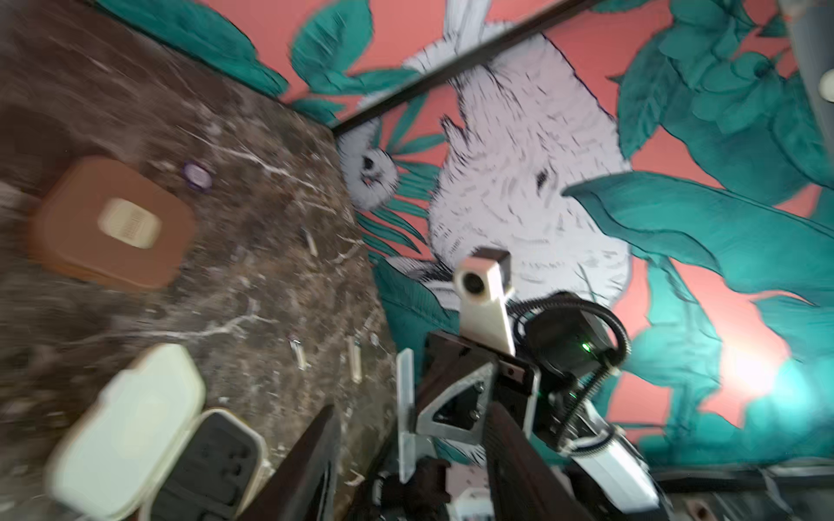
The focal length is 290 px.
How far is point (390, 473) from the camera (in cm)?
57.9
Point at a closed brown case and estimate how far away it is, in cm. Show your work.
Position in the image: (112, 225)
Edge pixels: (91, 280), (135, 171)
Size in the image = sqrt((135 - 91)**2 + (280 - 171)**2) = 118 px
Actual size ~ 11.0 cm
Depth = focal length * actual size / size in the image = 290 * 11.0 / 118 = 27.0 cm
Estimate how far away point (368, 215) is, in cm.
85.8
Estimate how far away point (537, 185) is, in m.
0.701
